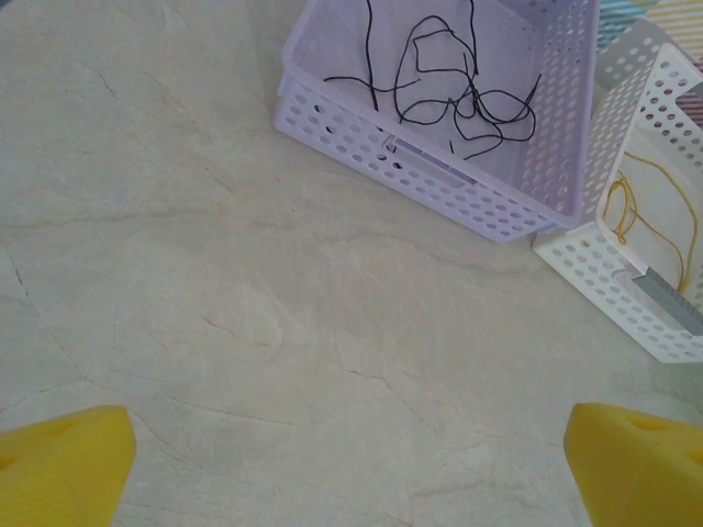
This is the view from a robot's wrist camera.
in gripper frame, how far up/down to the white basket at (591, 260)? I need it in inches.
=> down by 3.6 inches
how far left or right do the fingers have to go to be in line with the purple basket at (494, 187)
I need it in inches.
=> right by 4.2 inches
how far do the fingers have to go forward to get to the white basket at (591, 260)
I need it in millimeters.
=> 274 millimeters
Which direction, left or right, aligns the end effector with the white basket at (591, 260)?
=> right
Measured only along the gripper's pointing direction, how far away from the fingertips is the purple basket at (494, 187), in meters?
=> 0.235 meters
